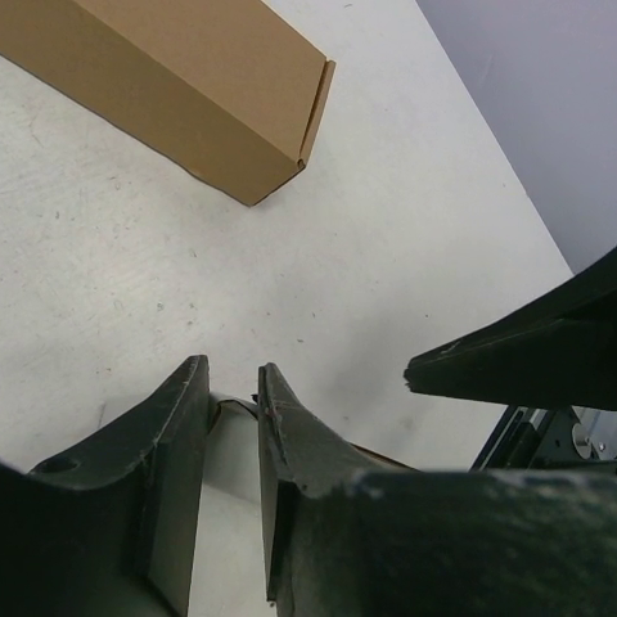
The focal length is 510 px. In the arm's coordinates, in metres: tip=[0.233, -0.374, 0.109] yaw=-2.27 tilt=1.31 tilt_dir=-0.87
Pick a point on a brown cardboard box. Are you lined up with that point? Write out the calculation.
Brown cardboard box: at (215, 82)
Going straight down, the gripper lands at: (117, 417)
Error right in the image ~ 0.012 m
Error up in the image ~ 0.154 m
Image right, in the arm's axes = (cos(yaw), sin(yaw)) = (cos(-2.27), sin(-2.27)) = (-0.644, -0.765)
Image up, in the arm's axes = (-sin(yaw), cos(yaw)) = (0.765, -0.644)
Move = error right * image right + error up * image up = 0.012 * (-0.644, -0.765) + 0.154 * (0.765, -0.644) = (0.110, -0.108) m
Target = tip + move = (0.233, -0.374) + (0.110, -0.108) = (0.343, -0.482) m
Length of the move = sqrt(0.110**2 + (-0.108)**2) = 0.154 m
Lined up (within 0.02 m)? 0.154 >= 0.02, so no
